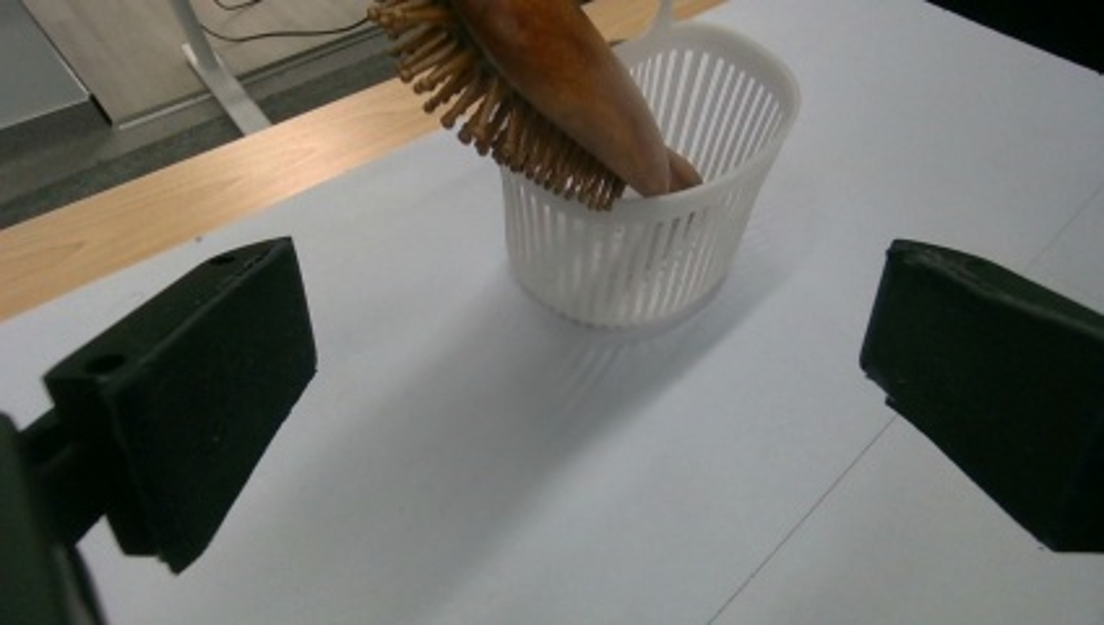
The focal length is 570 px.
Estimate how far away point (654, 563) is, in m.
0.216
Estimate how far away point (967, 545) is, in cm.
22.4
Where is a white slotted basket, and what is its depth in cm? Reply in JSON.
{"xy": [623, 266], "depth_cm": 23.4}
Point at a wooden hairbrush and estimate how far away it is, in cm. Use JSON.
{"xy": [511, 61], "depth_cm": 11.7}
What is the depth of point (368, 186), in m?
0.334
